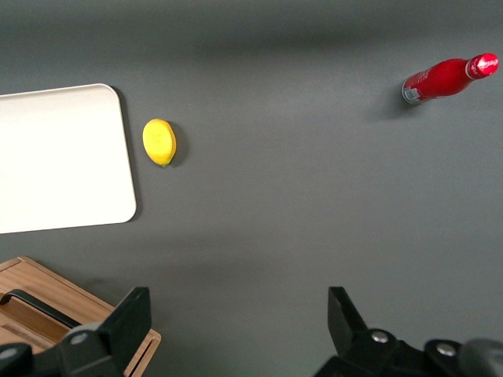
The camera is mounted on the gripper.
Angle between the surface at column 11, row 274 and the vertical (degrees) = 2°
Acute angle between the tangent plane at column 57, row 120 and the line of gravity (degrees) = 90°
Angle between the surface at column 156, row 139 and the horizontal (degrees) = 3°
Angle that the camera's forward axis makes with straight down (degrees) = 9°
